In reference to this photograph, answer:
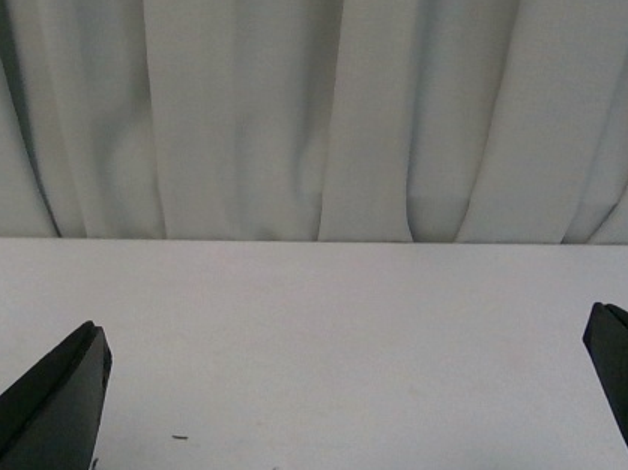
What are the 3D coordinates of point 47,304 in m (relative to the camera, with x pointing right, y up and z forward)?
(-0.218, -0.057, 0.478)

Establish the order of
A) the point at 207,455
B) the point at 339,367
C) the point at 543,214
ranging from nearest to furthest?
1. the point at 207,455
2. the point at 339,367
3. the point at 543,214

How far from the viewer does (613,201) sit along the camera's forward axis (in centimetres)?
53.1

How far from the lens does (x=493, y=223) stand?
1.781 feet

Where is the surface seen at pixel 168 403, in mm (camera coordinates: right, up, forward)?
(-98, -113, 402)

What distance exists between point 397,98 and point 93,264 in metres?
0.299

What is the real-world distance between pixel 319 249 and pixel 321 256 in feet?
0.036

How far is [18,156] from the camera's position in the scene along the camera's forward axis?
19.02 inches

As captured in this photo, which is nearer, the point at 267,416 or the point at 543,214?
the point at 267,416

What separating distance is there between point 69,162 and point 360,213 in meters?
0.252

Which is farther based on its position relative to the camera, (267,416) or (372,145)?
(372,145)

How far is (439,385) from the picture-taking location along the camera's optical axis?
425 millimetres

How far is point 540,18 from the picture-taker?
0.404 m

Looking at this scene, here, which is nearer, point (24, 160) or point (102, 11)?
point (102, 11)

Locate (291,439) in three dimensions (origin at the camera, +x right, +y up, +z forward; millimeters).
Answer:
(-15, -128, 383)

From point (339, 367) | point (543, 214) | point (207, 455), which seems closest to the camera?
point (207, 455)

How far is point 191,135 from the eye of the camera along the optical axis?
465 millimetres

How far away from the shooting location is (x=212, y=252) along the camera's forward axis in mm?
543

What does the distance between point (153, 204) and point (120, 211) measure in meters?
0.033

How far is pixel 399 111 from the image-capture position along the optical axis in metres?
0.446

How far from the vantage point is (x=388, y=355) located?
0.446m

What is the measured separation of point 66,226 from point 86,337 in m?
0.496

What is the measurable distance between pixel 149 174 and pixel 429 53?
0.827ft
